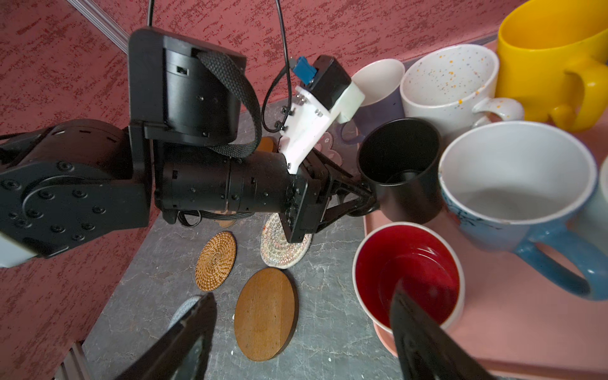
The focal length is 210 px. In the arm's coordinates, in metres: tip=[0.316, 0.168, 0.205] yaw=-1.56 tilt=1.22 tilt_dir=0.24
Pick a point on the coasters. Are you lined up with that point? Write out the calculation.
Coasters: at (264, 313)
Going straight down, the gripper lands at: (395, 341)
Error right in the image ≈ -0.166 m
Error up in the image ≈ 0.040 m
Image right, in the arm's axes = (cos(yaw), sin(yaw)) = (cos(-1.56), sin(-1.56)) = (0.011, -1.000)
Image up, in the arm's axes = (-sin(yaw), cos(yaw)) = (1.000, 0.011)
Move = error right * image right + error up * image up = -0.166 * (0.011, -1.000) + 0.040 * (1.000, 0.011) = (0.038, 0.166) m
New position = tip + move = (0.316, 0.168) + (0.038, 0.166) = (0.354, 0.334) m
Distance to move = sqrt(0.038^2 + 0.166^2) = 0.170 m
Lined up (within 0.02 m)? 0.170 >= 0.02, so no
